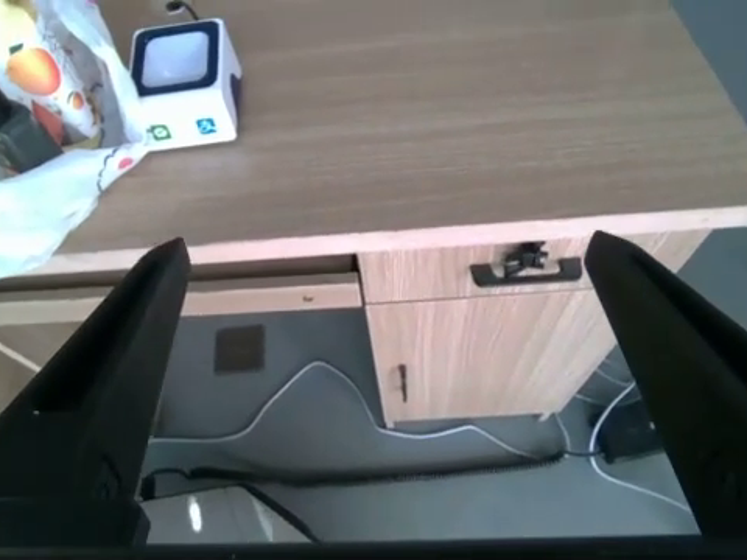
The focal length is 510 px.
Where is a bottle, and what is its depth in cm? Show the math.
Location: (10, 44)
Endpoints: (2, 84), (59, 44)
Size in pixels = √((59 − 2)² + (84 − 44)²) = 70 px
Actual size ≈ 6.1 cm
Depth = focal length × actual size / size in pixels = 510 × 6.1 / 70 = 44.4 cm
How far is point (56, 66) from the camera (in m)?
0.460
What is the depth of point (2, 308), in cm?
54.3
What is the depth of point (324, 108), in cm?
51.6
